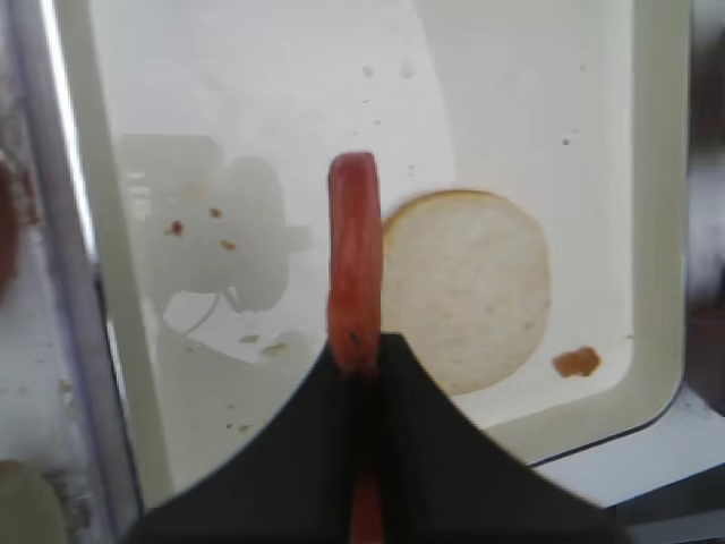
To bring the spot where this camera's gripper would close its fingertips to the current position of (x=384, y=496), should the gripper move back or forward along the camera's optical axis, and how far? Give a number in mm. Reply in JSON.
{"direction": "back", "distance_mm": 22}

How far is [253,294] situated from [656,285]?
0.645ft

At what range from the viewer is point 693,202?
0.861 ft

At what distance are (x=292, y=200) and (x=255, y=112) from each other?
37mm

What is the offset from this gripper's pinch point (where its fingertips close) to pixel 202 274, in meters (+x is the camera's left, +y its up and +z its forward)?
(0.065, 0.017, 0.099)

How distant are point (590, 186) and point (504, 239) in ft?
0.194

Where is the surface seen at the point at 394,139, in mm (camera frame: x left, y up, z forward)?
(-13, 45, 236)

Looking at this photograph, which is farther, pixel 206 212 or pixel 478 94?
pixel 478 94

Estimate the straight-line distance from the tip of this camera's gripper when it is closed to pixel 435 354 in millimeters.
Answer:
128

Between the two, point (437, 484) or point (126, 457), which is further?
point (126, 457)

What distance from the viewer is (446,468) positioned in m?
0.068

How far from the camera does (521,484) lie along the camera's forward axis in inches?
2.51

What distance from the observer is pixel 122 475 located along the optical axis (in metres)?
0.222

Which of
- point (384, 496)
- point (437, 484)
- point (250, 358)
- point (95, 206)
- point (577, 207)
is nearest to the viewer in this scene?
point (437, 484)

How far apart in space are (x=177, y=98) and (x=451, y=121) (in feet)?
0.370

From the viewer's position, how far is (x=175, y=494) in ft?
0.754

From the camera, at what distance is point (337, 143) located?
0.228 metres

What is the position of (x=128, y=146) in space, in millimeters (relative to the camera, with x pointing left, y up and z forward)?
(86, 36, 205)

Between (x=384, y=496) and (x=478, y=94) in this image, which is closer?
(x=384, y=496)

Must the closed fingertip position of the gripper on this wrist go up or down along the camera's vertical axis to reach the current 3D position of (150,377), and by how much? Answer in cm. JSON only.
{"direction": "down", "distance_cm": 2.4}

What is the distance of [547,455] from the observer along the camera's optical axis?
10.36 inches

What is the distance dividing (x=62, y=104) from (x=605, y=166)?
0.234 meters

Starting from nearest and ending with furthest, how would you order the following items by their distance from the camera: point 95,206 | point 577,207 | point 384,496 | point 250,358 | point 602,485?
1. point 384,496
2. point 95,206
3. point 250,358
4. point 577,207
5. point 602,485

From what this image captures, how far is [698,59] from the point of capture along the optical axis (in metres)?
0.247

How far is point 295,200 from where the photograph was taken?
0.744 feet

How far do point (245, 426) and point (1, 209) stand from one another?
0.406ft

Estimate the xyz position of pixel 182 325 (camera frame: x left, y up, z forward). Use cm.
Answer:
(7.2, -3.2, 22.1)
